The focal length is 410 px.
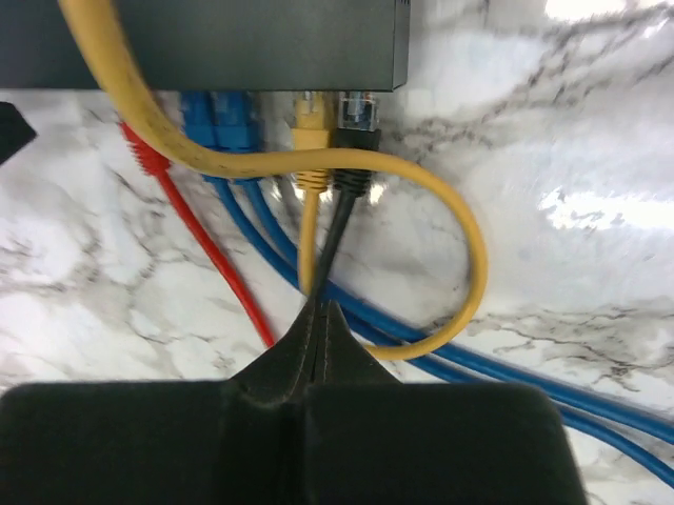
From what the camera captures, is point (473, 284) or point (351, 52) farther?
point (473, 284)

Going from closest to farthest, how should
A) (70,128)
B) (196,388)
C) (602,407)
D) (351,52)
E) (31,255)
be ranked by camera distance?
(196,388)
(351,52)
(602,407)
(70,128)
(31,255)

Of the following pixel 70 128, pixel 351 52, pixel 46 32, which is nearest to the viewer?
pixel 351 52

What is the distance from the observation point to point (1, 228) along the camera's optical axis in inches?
9.22

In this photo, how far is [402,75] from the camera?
0.125m

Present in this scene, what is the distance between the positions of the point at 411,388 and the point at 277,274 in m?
0.157

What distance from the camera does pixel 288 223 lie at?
173 millimetres

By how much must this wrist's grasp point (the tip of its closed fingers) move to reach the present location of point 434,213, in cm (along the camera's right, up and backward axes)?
(4.1, 3.5, -0.3)

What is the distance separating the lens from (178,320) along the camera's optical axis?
0.728 feet

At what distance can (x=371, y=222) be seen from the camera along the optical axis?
0.530 feet

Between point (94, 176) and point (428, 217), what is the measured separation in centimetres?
15.7

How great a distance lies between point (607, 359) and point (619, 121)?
8.9cm

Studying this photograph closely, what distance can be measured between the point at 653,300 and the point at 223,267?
6.65 inches

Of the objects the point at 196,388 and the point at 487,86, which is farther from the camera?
the point at 487,86

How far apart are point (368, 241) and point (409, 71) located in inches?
2.53

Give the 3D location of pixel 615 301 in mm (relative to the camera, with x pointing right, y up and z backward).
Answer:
(98, -17, -146)

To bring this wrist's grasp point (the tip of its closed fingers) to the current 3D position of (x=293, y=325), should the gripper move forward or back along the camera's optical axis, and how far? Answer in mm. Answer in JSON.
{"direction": "back", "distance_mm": 33}

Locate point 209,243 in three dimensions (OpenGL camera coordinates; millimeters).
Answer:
(-59, 5, -186)

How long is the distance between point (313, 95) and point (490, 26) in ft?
0.185

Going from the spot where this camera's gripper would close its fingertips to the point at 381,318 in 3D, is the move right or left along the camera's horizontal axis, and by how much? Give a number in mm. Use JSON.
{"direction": "right", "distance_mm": 24}

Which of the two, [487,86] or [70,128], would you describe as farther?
[70,128]

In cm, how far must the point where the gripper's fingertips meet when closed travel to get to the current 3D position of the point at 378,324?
3.7

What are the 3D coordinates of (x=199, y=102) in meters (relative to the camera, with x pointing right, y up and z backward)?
(-0.049, 0.053, -0.143)

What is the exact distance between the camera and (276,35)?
0.116 m

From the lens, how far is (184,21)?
0.123 meters

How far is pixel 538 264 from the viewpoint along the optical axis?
14.9 cm

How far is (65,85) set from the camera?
0.146 meters
